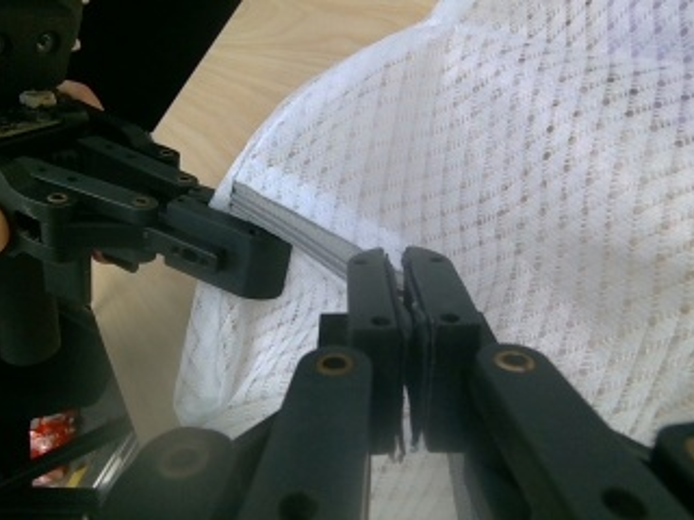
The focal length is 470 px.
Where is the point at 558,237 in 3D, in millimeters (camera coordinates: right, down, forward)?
(63, -7, 138)

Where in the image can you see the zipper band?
[300,230]

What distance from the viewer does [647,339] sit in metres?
0.118

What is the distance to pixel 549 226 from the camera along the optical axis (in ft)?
0.460

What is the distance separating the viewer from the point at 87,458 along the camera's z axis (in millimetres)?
1329

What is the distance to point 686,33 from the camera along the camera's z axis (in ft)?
0.416

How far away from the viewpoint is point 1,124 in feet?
0.484

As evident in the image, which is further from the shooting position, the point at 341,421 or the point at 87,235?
the point at 87,235

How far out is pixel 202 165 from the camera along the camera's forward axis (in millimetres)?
317

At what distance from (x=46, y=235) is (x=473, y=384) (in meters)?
0.126

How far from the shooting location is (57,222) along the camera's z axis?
133 mm

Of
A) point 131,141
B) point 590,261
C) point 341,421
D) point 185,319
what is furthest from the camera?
point 185,319

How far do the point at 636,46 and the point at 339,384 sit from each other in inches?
5.40

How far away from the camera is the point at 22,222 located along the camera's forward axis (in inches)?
5.51

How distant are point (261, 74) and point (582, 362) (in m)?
0.270

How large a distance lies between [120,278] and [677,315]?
0.321 meters

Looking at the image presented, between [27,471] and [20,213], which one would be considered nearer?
[20,213]

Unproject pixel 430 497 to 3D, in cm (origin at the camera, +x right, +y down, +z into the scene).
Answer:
(2.2, 6.3, 12.5)
